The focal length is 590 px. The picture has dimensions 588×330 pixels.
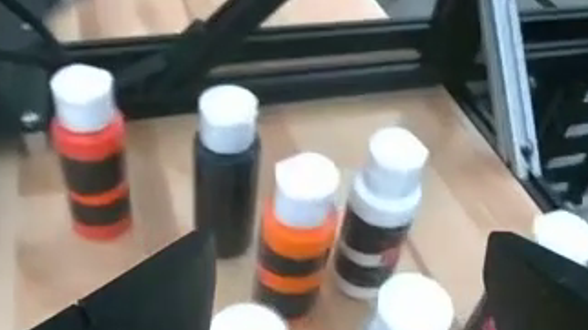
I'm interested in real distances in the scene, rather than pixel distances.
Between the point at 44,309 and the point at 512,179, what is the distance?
0.990 ft

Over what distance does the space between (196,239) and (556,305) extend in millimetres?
56

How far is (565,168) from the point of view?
600mm

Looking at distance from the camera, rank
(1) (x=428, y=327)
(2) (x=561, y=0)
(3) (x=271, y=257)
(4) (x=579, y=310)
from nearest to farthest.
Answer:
(4) (x=579, y=310) < (1) (x=428, y=327) < (3) (x=271, y=257) < (2) (x=561, y=0)

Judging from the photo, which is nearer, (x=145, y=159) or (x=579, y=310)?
(x=579, y=310)

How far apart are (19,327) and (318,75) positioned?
0.846ft

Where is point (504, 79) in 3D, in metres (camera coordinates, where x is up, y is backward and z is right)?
(0.060, -0.406, 0.147)

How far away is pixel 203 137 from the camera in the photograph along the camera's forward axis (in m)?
0.283

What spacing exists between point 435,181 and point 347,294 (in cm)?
11.4

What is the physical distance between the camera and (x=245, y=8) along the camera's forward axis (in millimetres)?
374

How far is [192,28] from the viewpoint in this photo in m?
0.387

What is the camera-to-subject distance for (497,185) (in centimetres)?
40.1

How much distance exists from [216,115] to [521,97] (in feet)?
0.783

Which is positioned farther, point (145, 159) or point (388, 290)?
point (145, 159)

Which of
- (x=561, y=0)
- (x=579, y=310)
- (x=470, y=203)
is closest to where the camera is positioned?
(x=579, y=310)

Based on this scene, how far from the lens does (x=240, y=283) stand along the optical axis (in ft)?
1.062

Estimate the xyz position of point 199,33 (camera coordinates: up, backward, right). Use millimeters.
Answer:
(86, -384, -61)

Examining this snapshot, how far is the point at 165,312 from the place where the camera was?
7.5 cm

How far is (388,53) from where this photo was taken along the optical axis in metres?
0.493

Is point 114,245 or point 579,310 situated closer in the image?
point 579,310

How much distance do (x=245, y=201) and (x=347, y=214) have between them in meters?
0.054

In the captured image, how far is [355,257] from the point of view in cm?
30.3

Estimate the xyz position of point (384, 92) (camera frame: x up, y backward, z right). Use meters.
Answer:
(0.058, -0.463, 0.071)
